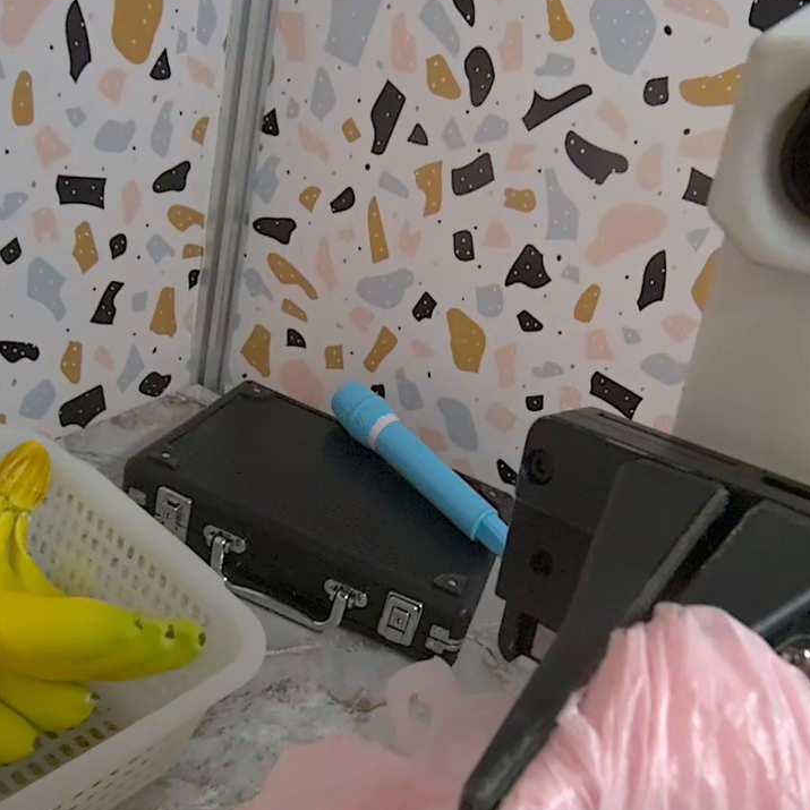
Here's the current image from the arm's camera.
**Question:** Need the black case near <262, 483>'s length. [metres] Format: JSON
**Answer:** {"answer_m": 0.30}

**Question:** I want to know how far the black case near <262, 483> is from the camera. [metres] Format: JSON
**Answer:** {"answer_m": 0.62}

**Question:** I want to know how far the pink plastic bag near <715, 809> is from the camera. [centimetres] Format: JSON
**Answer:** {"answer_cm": 9}

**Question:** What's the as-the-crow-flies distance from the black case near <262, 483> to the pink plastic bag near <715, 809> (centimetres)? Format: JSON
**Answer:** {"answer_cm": 56}

